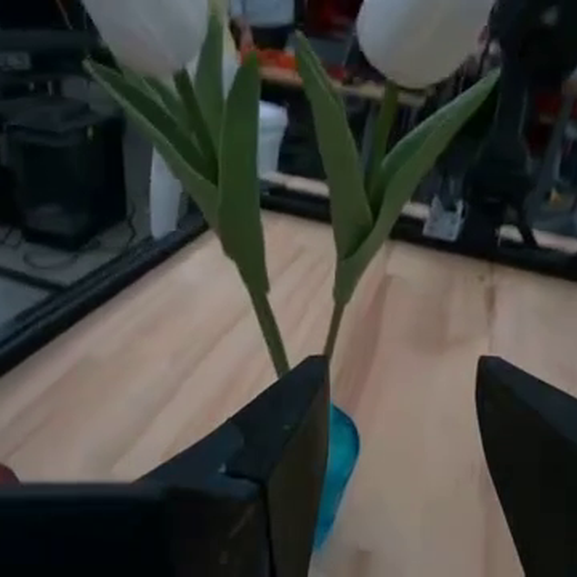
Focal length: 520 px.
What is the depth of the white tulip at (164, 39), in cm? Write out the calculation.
Actual size ≈ 2.8 cm
Edge pixels: (103, 39), (202, 39)
Size in pixels = 202 − 103 = 99 px
Depth = focal length × actual size ÷ size in pixels = 520 × 2.8 ÷ 99 = 14.7 cm
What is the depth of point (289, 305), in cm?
58.0
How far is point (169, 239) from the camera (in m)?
0.65
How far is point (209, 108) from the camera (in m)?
0.18
